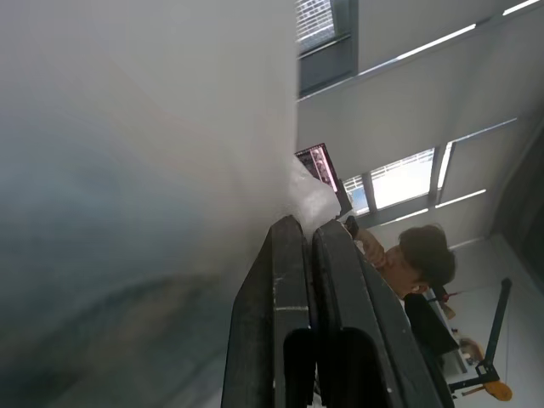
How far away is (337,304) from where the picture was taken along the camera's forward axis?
64 millimetres

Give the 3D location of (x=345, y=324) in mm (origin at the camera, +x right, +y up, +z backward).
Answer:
(13, -22, -61)

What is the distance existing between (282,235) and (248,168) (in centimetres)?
2.4

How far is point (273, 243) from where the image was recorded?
8.0cm

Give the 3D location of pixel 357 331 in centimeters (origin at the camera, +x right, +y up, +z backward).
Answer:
(1.6, -2.3, -6.0)

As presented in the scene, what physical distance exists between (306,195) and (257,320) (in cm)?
3.9

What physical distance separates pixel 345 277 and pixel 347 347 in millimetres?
14

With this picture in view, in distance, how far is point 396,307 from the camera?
66 millimetres

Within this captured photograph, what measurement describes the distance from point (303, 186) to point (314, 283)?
0.099 ft

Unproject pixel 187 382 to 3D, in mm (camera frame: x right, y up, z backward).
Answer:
(-29, -61, -114)

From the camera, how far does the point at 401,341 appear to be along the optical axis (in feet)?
0.196

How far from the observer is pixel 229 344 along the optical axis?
6.3 cm

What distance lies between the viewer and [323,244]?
0.079 metres

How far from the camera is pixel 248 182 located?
0.096m

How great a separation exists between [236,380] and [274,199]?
2.02 inches

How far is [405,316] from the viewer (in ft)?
0.211

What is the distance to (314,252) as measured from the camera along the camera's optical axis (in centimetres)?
8.0

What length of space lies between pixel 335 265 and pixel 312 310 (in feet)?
0.037
